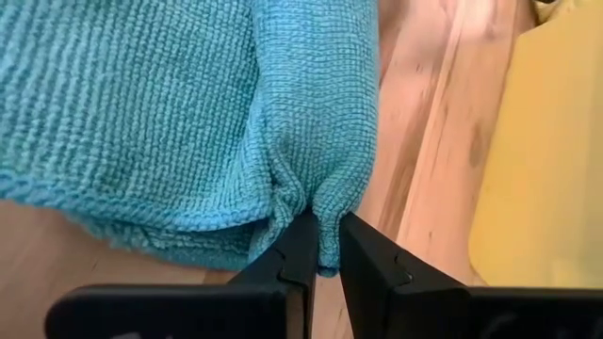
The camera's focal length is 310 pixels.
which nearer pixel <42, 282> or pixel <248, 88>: Pixel <42, 282>
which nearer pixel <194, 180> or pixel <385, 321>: Pixel <385, 321>
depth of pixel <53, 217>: 7.7 centimeters
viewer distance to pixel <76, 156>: 7.7 centimeters
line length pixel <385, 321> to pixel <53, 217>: 8.4 centimeters
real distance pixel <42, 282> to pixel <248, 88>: 7.8 centimeters
